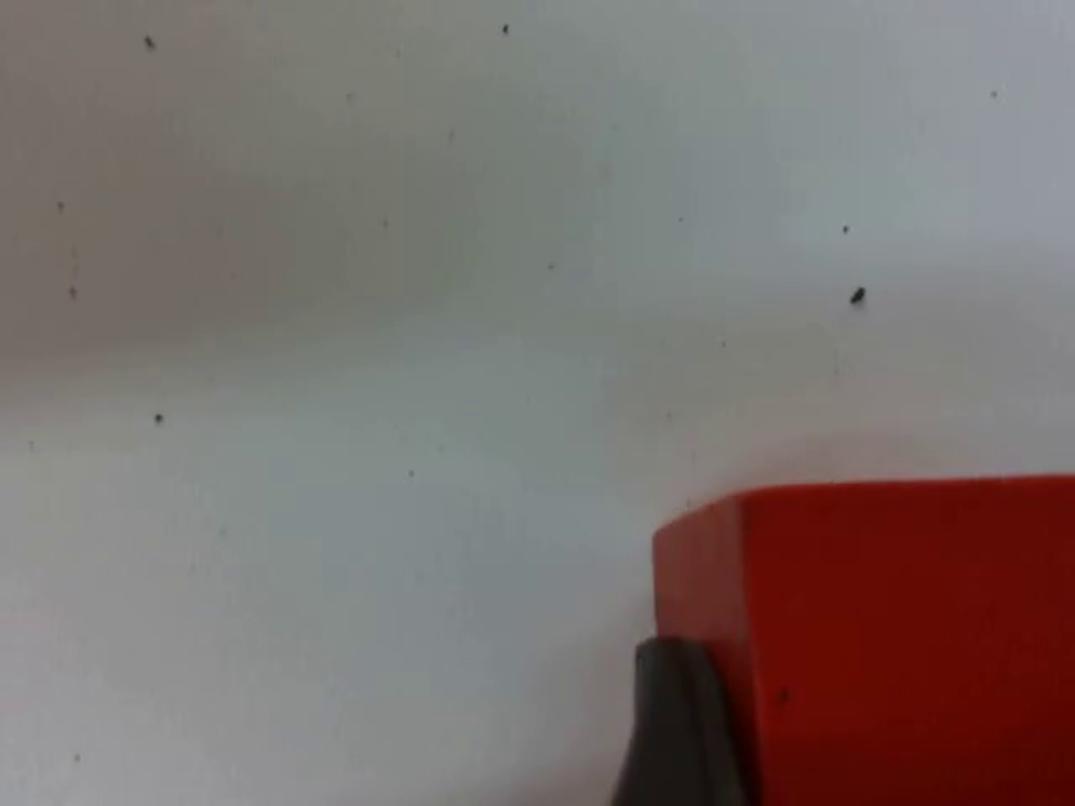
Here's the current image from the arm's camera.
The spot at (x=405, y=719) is 0.0 centimeters above the work surface.
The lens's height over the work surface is 13.7 centimeters.
